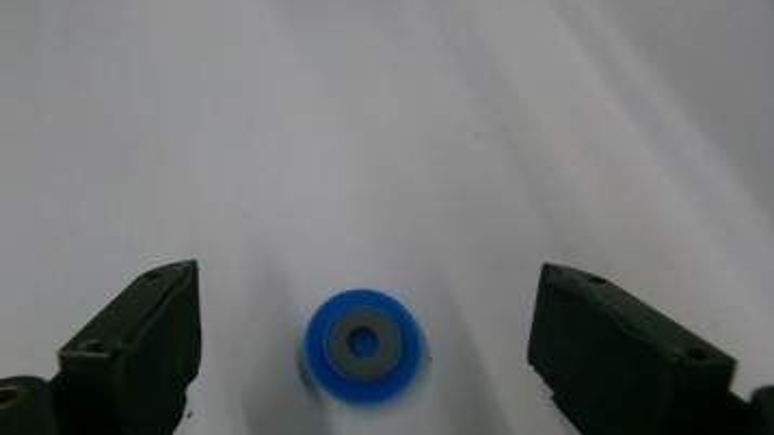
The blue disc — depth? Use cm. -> 11.9 cm
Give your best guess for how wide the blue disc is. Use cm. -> 2.9 cm
